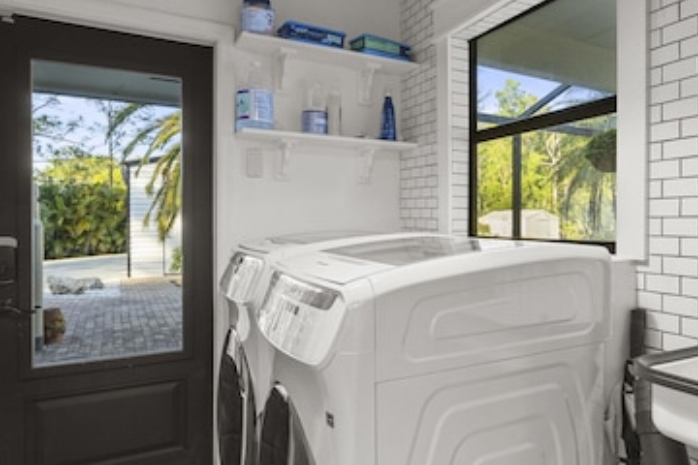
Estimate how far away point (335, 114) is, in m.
2.971
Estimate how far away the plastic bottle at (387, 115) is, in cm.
303.9
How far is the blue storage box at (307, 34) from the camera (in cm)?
269.3
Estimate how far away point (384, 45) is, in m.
2.891
